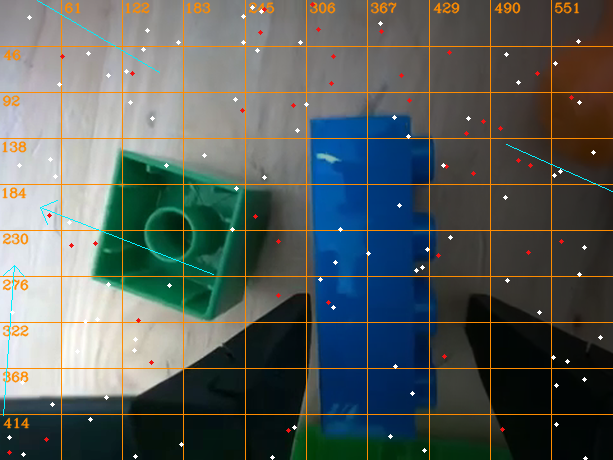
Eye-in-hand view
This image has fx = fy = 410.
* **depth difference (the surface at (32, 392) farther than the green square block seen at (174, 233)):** 27 mm
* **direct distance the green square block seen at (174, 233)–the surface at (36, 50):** 72 mm
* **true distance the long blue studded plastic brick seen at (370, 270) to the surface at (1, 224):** 115 mm
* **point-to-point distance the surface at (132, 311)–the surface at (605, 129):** 125 mm
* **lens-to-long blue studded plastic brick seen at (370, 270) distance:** 81 mm
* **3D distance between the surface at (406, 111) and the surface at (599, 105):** 44 mm
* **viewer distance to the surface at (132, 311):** 124 mm
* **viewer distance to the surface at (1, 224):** 132 mm
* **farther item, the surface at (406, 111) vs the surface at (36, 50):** the surface at (36, 50)
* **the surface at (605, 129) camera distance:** 70 mm
